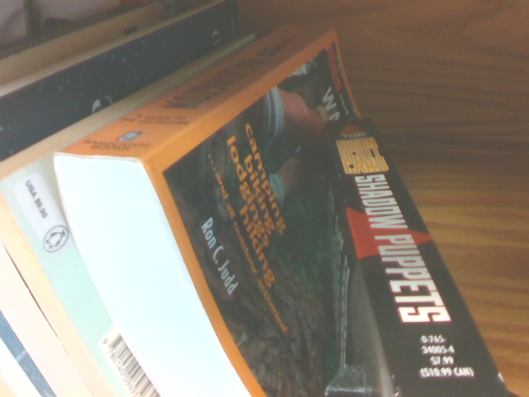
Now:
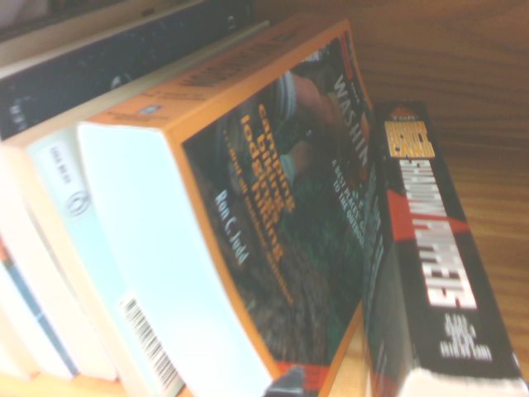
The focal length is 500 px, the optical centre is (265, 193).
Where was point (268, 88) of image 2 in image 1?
[254, 106]
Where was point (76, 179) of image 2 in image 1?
[53, 212]
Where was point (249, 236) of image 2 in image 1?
[238, 264]
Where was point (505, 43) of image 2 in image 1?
[495, 48]
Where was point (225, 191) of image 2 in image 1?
[211, 218]
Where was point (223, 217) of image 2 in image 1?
[210, 247]
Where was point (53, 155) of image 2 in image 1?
[28, 188]
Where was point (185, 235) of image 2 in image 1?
[170, 267]
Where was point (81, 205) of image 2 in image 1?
[60, 239]
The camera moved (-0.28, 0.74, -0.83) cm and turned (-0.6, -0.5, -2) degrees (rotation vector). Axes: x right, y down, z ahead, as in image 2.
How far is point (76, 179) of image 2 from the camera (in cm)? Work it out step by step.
Match in image 1: (53, 212)
Lens distortion: small
Without the rotation = (53, 212) rotated by (0.6, 0.5, 2) degrees = (58, 199)
Parallax in y = 199 - 179 = 20 px
Pixels from centre = 199 - 193 = 6 px
Depth = (focal length * move down - pixels from centre * move ahead) / parallax = (500 * 0.74 - 6 * (-0.83)) / 20 = (370 - (-4.98)) / 20 = 374.98 / 20 = 18.7 cm
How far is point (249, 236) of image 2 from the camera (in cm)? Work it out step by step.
Match in image 1: (238, 264)
Lens distortion: small
Without the rotation = (238, 264) rotated by (0.6, 0.5, 2) degrees = (240, 258)
Parallax in y = 258 - 236 = 22 px
Pixels from centre = 258 - 193 = 65 px
Depth = (focal length * move down - pixels from centre * move ahead) / parallax = (500 * 0.74 - 65 * (-0.83)) / 22 = (370 - (-53.95)) / 22 = 423.95 / 22 = 19.3 cm
